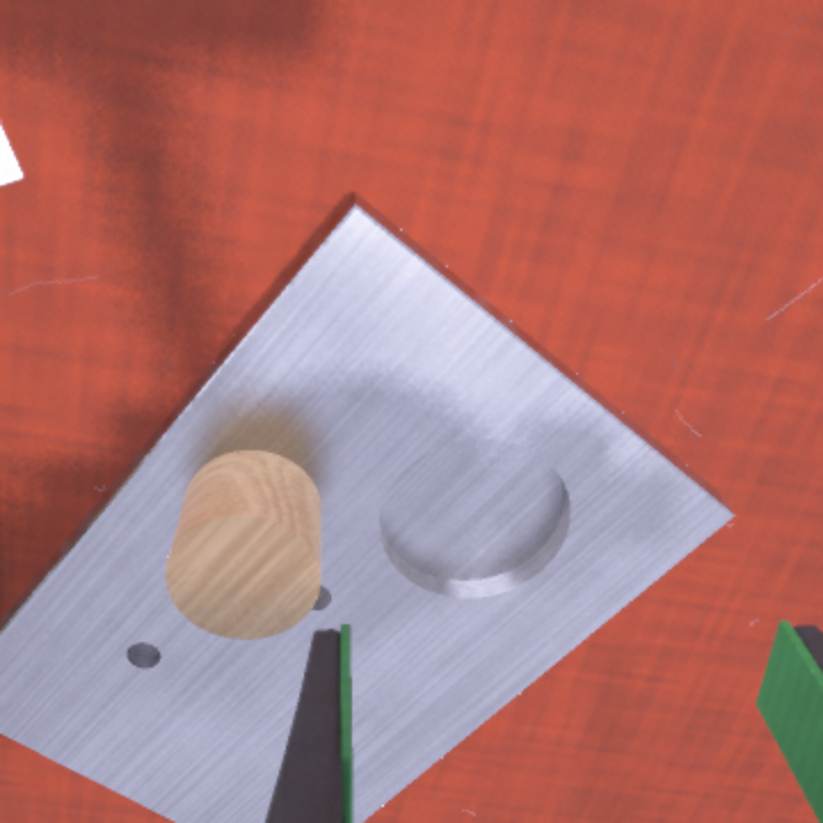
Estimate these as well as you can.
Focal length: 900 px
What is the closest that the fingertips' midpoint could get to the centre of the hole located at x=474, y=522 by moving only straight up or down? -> 0.02 m
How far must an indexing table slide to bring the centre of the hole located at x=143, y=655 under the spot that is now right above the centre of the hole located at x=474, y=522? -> 0.08 m
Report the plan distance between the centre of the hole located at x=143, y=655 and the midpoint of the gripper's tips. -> 0.09 m
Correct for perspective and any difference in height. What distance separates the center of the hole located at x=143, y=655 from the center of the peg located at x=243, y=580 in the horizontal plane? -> 0.05 m
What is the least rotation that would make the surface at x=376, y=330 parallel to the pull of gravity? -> 90°
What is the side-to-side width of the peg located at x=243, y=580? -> 0.03 m
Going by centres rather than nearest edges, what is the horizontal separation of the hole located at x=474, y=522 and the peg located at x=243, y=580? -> 0.05 m
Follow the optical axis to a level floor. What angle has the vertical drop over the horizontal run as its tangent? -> 62°
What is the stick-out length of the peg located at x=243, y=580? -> 0.02 m
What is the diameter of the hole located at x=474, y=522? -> 0.04 m
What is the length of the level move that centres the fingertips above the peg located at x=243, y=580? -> 0.05 m
